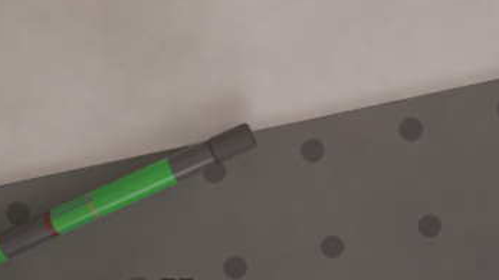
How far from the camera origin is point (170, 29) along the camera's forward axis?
0.194 m

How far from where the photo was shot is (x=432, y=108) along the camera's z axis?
200mm

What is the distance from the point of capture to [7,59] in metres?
0.192

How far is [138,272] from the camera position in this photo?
20.1cm

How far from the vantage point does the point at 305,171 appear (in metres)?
0.200

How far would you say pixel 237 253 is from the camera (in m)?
0.202

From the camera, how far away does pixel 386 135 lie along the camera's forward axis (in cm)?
20.0

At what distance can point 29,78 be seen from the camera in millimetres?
194

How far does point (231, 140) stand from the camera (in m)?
0.189
